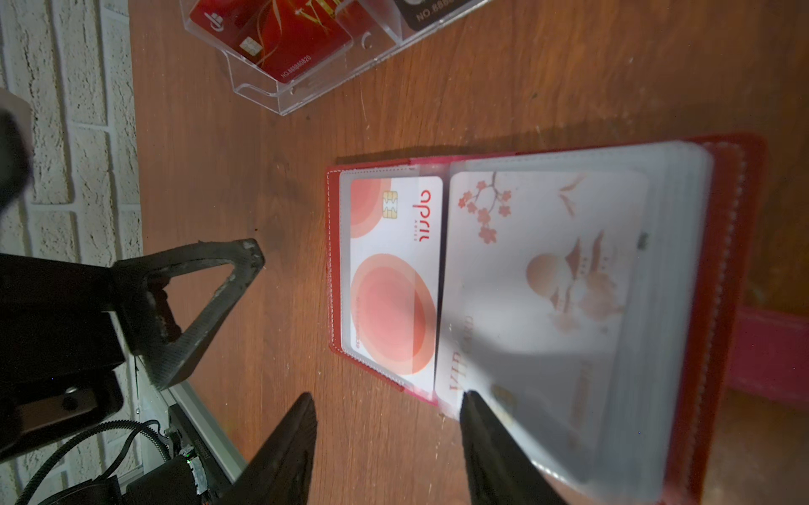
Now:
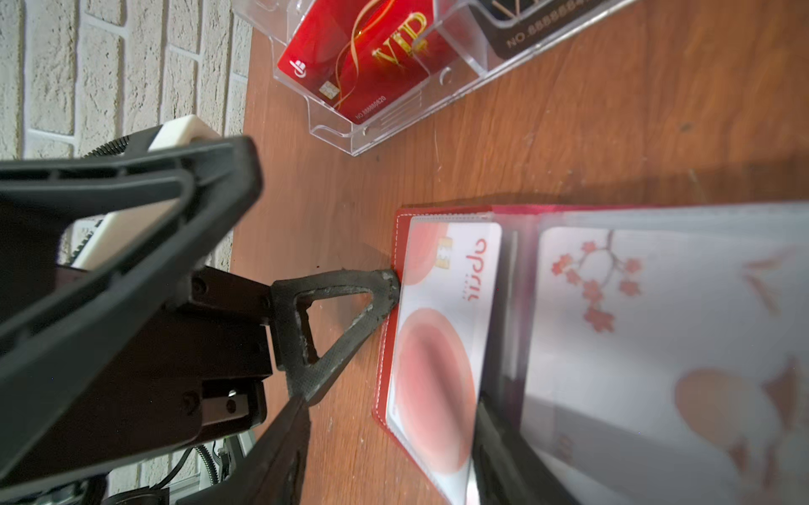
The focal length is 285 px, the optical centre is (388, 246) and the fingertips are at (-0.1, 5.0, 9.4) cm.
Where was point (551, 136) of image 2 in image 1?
[453, 100]
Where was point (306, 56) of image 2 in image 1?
[223, 9]
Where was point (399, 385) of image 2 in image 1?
[359, 320]
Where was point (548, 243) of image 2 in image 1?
[455, 184]
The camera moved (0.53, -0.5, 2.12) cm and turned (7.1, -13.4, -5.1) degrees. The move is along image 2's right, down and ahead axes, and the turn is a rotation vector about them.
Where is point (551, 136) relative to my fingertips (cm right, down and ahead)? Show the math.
Match in image 1: (453, 100)
Lens distortion: small, but non-square pixels can throw off triangulation
Depth ≈ 9.3 cm
Right of the camera ≈ 5.4 cm
Down from the camera ≈ -3.4 cm
Offset = (right, down, depth) - fingertips = (5.4, -3.4, 9.3) - (-0.1, 5.0, 9.4) = (5.5, -8.4, -0.1) cm
Between the fingers? no
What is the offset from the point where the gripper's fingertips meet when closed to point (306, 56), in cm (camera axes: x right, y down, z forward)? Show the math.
Match in image 1: (223, 9)
Lens distortion: small, but non-square pixels can throw off triangulation
Depth ≈ 13.8 cm
Right of the camera ≈ -4.0 cm
Down from the camera ≈ -8.7 cm
Offset = (right, down, depth) - fingertips = (-4.0, -8.7, 13.8) - (-0.1, 5.0, 9.4) = (-3.9, -13.7, 4.4) cm
Between the fingers? no
